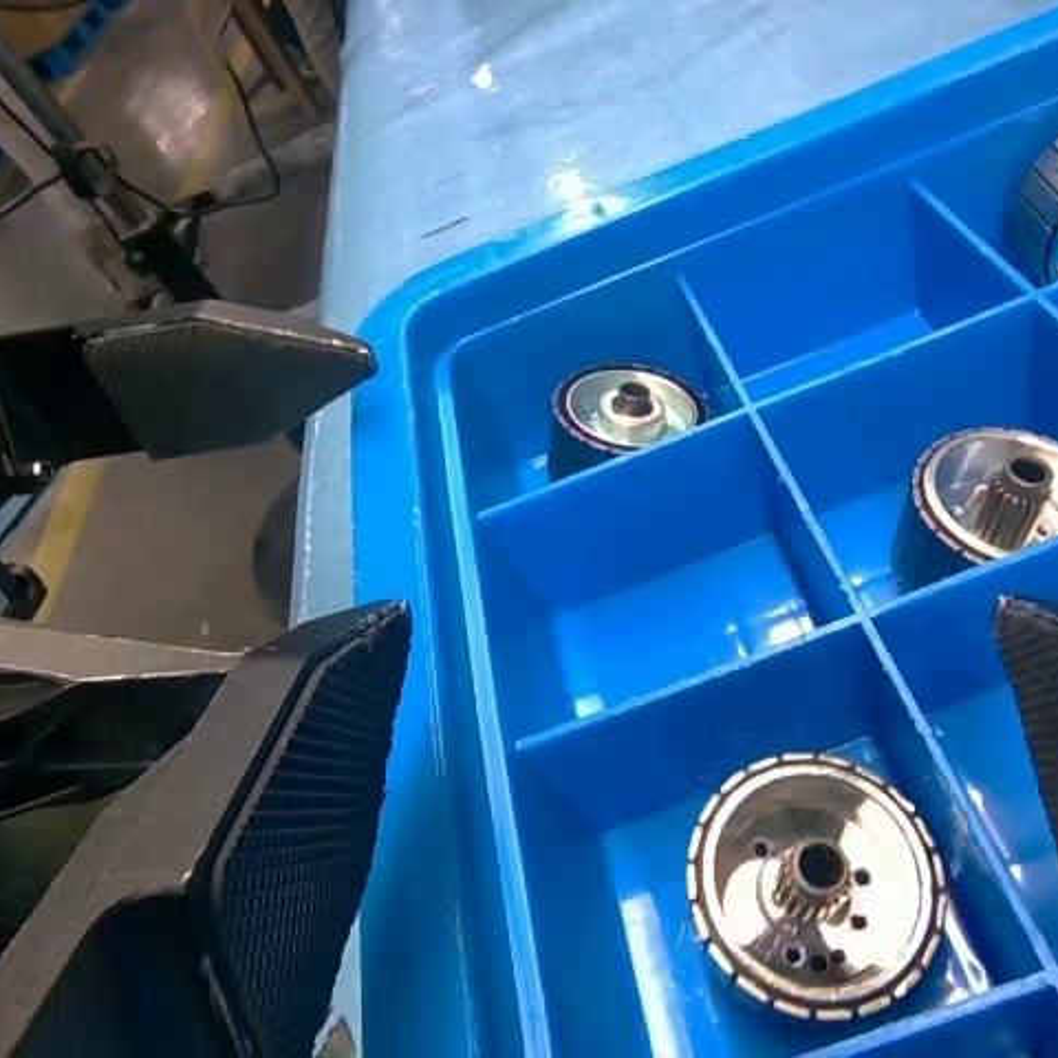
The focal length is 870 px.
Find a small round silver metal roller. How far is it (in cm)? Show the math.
Location: (818, 882)
Edges: (688, 888), (946, 888)
Span in pixels = 946 - 688 = 258 px
Actual span ≈ 3.6 cm
Distance = focal length * actual span / span in pixels = 870 * 3.6 / 258 = 12.1 cm
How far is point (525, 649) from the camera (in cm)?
15.5
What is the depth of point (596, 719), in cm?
12.8
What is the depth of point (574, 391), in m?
0.18
